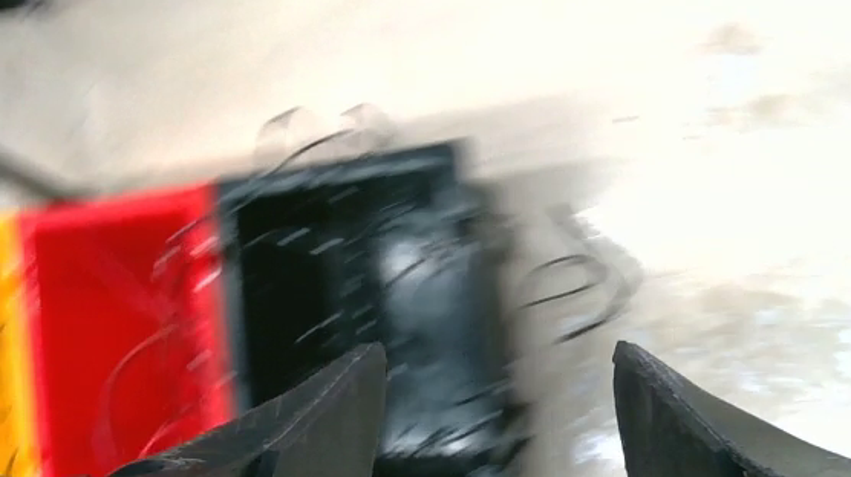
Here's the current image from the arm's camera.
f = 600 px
What about the yellow bin at (16, 340), within 500 mm of the jaw tips?
=> Yes.
How far is the red bin at (124, 298) from the end of the gripper fingers?
=> 282 mm.
